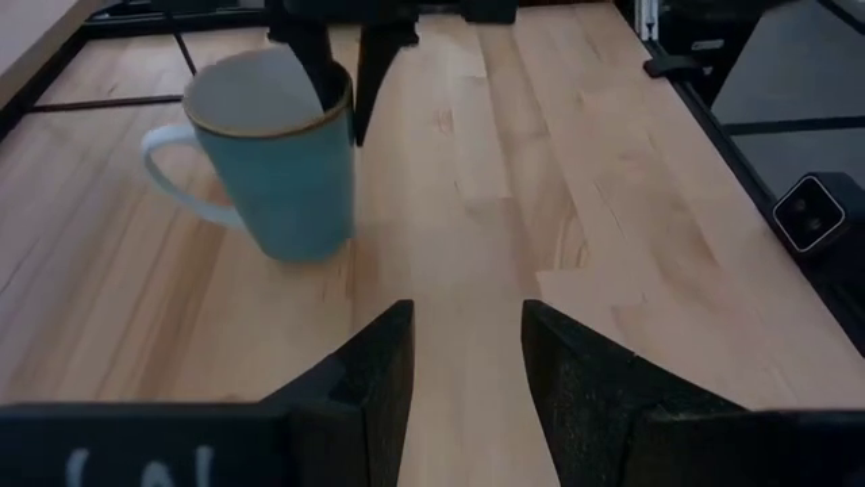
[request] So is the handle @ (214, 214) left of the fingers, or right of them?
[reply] left
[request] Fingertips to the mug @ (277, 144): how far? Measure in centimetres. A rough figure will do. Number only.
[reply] 17
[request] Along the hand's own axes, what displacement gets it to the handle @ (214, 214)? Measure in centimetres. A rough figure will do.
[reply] 19 to the left, then 4 down, then 24 forward
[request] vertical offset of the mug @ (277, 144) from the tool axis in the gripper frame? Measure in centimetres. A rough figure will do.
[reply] 3 up
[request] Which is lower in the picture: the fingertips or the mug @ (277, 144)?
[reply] the fingertips
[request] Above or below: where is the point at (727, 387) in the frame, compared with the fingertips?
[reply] below
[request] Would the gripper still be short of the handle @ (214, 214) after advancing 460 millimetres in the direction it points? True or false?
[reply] false
